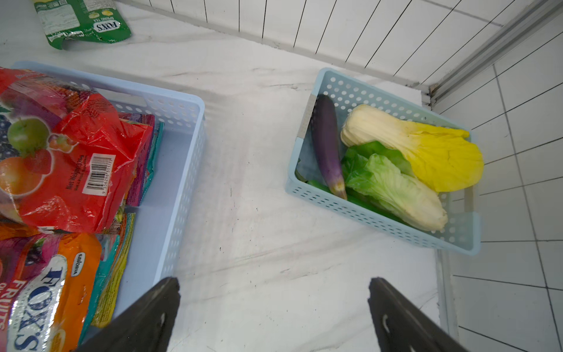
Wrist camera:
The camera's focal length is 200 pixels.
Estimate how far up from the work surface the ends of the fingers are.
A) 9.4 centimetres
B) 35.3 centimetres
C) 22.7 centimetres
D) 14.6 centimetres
C
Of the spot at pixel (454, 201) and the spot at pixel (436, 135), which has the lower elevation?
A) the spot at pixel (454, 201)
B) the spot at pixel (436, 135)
A
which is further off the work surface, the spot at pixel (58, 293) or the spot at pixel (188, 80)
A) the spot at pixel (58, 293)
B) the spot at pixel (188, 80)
A
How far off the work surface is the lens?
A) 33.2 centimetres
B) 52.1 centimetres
A
